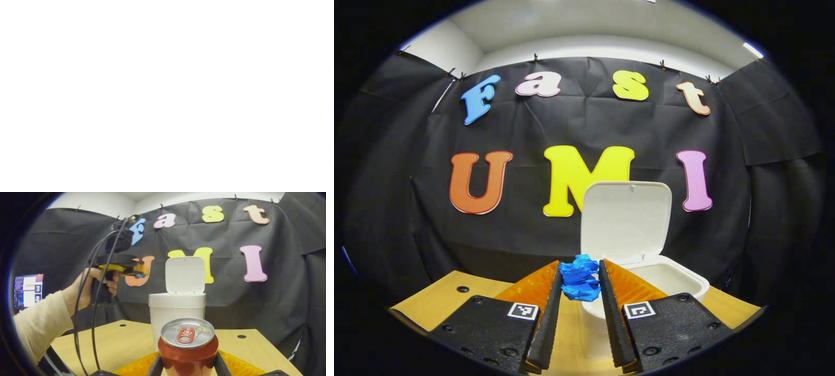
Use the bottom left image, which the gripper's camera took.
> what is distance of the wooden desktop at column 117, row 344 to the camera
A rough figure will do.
56 centimeters
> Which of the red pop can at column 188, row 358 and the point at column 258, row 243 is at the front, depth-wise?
the red pop can at column 188, row 358
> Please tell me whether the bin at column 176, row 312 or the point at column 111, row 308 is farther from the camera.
the point at column 111, row 308
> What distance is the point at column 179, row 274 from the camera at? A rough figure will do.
57 centimeters
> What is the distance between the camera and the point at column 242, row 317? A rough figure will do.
65 centimeters
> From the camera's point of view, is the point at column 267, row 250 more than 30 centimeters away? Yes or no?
yes
